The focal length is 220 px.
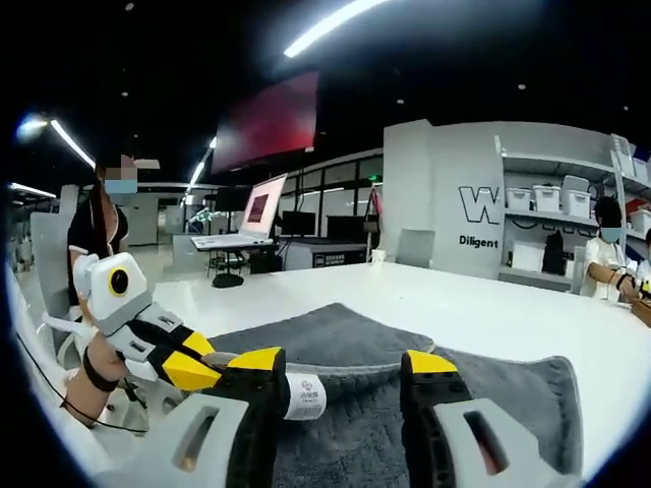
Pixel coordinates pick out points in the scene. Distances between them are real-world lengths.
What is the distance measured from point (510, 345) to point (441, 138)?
298.7cm

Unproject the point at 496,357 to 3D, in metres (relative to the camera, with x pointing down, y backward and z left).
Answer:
(0.166, -0.245, -0.256)

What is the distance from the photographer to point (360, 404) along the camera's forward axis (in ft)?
0.598

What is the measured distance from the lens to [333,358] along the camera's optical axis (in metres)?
0.269

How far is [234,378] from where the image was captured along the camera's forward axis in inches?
2.60

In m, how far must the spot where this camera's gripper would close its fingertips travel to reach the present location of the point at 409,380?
0.056

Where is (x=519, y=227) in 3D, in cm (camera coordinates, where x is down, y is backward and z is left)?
(-31.5, -182.9, -211.9)

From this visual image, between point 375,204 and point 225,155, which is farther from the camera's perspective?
point 375,204

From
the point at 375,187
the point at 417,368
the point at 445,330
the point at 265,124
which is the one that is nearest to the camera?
the point at 417,368

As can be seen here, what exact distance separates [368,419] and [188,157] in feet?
17.988

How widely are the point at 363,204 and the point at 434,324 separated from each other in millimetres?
3768

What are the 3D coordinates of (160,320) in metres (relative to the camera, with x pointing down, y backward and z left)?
(0.065, -0.149, 0.172)

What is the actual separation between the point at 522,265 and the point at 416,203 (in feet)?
4.978

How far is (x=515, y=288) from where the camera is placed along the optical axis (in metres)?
0.676

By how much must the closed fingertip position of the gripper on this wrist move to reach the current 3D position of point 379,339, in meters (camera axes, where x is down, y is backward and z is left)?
(0.082, -0.197, -0.057)

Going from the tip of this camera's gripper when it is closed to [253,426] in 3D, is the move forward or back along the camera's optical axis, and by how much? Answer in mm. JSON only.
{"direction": "back", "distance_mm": 83}

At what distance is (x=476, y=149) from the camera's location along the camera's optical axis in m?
2.109

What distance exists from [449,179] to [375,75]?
5.227ft

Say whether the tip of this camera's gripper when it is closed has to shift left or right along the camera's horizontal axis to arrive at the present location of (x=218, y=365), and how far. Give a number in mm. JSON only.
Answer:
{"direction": "left", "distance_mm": 97}

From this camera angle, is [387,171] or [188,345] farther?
[387,171]

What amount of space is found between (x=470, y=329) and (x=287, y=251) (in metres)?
2.510

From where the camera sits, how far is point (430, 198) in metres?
2.497

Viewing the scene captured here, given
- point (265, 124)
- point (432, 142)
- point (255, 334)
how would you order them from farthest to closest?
point (432, 142), point (265, 124), point (255, 334)

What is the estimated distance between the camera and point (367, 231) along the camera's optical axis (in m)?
2.803

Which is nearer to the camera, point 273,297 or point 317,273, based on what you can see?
point 273,297

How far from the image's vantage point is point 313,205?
4899 millimetres

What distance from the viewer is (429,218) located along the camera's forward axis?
2.513 metres
